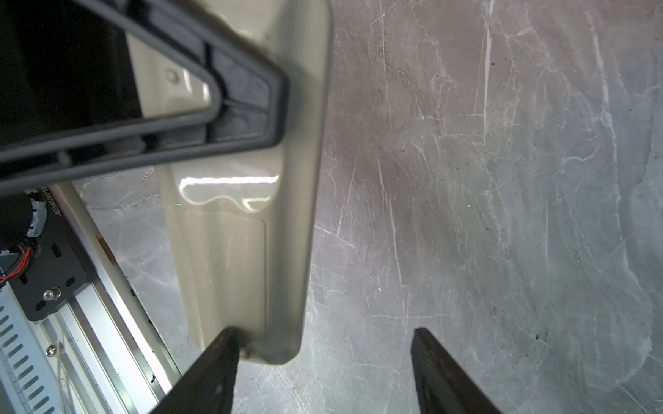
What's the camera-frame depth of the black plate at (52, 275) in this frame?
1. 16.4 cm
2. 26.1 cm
2.
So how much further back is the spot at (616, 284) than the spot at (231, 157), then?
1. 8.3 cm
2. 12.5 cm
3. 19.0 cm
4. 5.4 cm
3.
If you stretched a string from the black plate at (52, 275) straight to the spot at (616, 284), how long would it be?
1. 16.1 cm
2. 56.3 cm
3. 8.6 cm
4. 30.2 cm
2.
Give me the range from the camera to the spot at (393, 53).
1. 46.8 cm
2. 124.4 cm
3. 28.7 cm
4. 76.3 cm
3.
